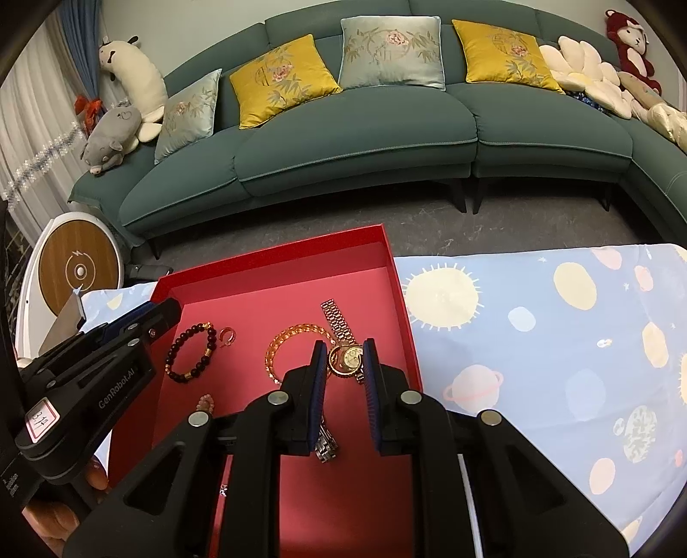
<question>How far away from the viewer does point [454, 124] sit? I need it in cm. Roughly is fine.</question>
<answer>56 cm</answer>
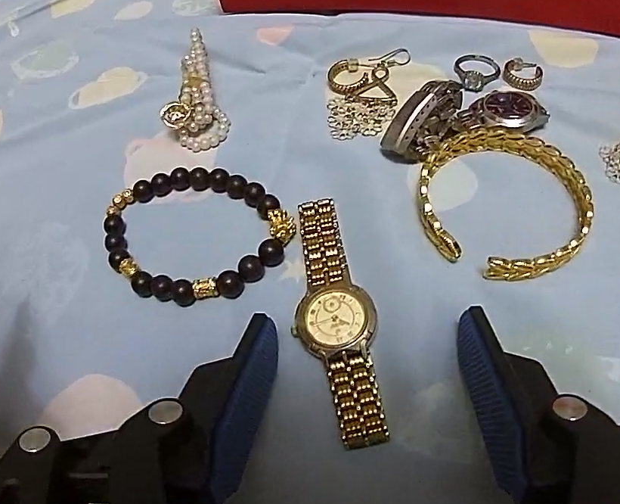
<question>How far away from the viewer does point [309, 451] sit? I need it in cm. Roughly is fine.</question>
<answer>11 cm</answer>
